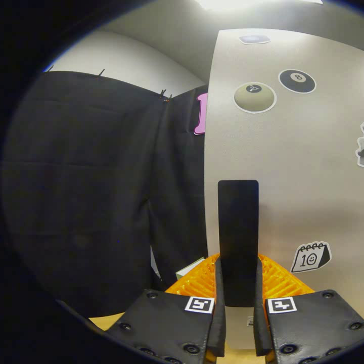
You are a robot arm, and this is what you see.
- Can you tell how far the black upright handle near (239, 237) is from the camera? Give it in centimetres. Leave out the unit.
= 12
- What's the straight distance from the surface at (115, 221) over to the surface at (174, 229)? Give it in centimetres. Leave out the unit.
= 24
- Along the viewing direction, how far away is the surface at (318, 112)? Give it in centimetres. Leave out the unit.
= 13
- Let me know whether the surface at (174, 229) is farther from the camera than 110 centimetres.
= No
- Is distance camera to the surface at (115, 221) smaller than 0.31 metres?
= No
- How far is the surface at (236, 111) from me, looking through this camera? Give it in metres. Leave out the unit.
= 0.17
